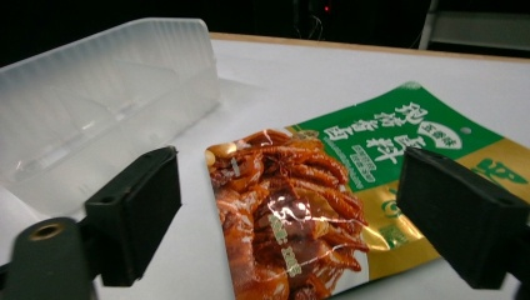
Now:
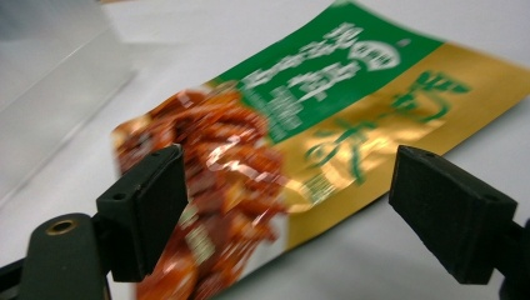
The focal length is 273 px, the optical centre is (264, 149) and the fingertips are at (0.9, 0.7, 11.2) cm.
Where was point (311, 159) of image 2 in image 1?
[387, 210]
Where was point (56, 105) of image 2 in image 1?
[162, 119]
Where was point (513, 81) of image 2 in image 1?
out of view
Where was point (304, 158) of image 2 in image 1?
[380, 208]
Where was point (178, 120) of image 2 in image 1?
[266, 154]
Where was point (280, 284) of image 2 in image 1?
out of view
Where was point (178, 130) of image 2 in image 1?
[266, 162]
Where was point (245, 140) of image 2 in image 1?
[330, 183]
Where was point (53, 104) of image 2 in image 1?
[160, 117]
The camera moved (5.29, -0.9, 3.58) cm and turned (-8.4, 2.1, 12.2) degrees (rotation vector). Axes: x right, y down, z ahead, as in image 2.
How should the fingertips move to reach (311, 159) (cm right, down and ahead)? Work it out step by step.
Match in image 1: (387, 210)
Lens distortion: small
Without the rotation = (387, 210) rotated by (8.4, -2.1, -12.2) degrees = (379, 143)
Parallax in x = 379 - 311 = 68 px
Pixels from centre = 379 - 264 = 115 px
Depth = (focal length · move right - pixels from centre · move ahead) / parallax = (273 · 5.29 - 115 · 3.58) / 68 = (1444.17 - 411.7) / 68 = 1032.47 / 68 = 15.2 cm
Right of the camera = (x - centre x) · depth / focal length = (311 - 264) · 15.2 / 273 = 2.6 cm
Down from the camera = (y - centre y) · depth / focal length = (159 - 149) · 15.2 / 273 = 0.6 cm
From the fingertips = (right, down, depth) - fingertips = (2.6, 0.6, 15.2) - (0.9, 0.7, 11.2) = (1.7, -0.1, 4.0) cm
Between the fingers? no
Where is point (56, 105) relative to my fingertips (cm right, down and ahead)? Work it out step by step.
Match in image 1: (162, 119)
Lens distortion: small
Without the rotation = (162, 119) rotated by (8.4, -2.1, -12.2) degrees = (140, 102)
Parallax in x = 140 - 56 = 84 px
Pixels from centre = 140 - 264 = -124 px
Depth = (focal length · move right - pixels from centre · move ahead) / parallax = (273 · 5.29 - (-124) · 3.58) / 84 = (1444.17 - (-443.92)) / 84 = 1888.09 / 84 = 22.5 cm
Right of the camera ≈ -17.4 cm
Down from the camera ≈ -3.7 cm
From the fingertips = (right, down, depth) - fingertips = (-17.4, -3.7, 22.5) - (0.9, 0.7, 11.2) = (-18.3, -4.4, 11.3) cm
Between the fingers? no
